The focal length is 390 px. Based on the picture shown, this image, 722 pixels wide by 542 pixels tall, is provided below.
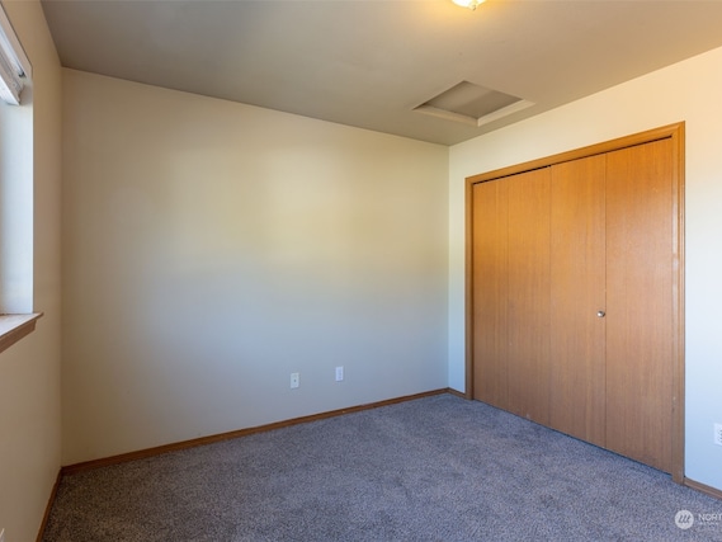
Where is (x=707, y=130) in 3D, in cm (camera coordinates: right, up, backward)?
(188, 77, -213)

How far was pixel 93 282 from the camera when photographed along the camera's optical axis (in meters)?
2.39

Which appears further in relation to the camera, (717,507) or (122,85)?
(122,85)

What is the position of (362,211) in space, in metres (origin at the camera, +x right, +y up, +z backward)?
(0.01, 0.51, -3.34)

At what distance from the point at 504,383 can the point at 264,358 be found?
200 cm

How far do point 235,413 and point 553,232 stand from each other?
2.68 meters

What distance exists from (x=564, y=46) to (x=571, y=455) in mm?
2446

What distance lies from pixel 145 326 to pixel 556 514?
255 centimetres

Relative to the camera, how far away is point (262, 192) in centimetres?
289

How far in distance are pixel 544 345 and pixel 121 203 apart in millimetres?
3118

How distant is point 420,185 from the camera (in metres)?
3.65

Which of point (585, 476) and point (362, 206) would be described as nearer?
point (585, 476)

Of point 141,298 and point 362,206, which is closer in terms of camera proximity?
point 141,298

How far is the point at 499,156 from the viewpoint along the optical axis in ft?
10.9

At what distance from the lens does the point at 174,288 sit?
103 inches

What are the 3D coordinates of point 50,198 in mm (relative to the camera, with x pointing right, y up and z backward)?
(-1586, 369, -2020)

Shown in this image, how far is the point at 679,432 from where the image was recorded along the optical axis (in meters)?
2.22

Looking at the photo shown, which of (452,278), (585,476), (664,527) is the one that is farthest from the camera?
(452,278)

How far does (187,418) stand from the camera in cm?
266

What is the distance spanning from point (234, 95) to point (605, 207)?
2615 mm

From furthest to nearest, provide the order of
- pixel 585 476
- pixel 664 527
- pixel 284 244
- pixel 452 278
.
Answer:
1. pixel 452 278
2. pixel 284 244
3. pixel 585 476
4. pixel 664 527

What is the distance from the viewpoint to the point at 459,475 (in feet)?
7.51

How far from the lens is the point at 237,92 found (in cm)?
263
